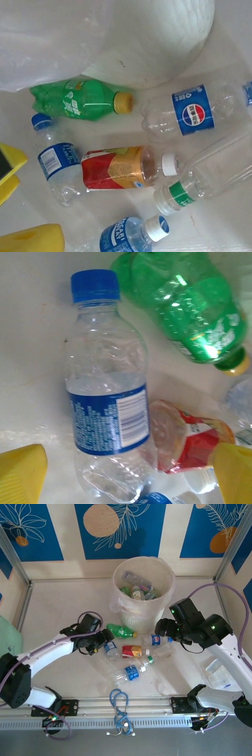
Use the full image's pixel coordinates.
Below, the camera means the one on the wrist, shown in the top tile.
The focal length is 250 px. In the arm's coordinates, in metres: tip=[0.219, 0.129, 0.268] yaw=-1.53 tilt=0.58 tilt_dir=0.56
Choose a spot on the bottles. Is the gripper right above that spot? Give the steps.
Bottles: pixel (111, 167)
Spot straight below the gripper: (216, 183)
Offset right in the picture: about -0.134 m
Offset up in the picture: about 0.015 m
Picture right, in the arm's axes = (cos(yaw), sin(yaw)) = (cos(-1.53), sin(-1.53)) = (0.041, -0.999)
Picture up, in the arm's axes = (-sin(yaw), cos(yaw)) = (0.999, 0.041)
Move = offset right * picture right + offset up * picture up = -0.134 * (0.041, -0.999) + 0.015 * (0.999, 0.041) = (0.009, 0.134) m
Target = tip + move = (0.219, 0.129) + (0.009, 0.134) = (0.228, 0.263) m
Distance to move = sqrt(0.009^2 + 0.134^2) = 0.134 m
Lined up (within 0.02 m)? 0.134 >= 0.02, so no
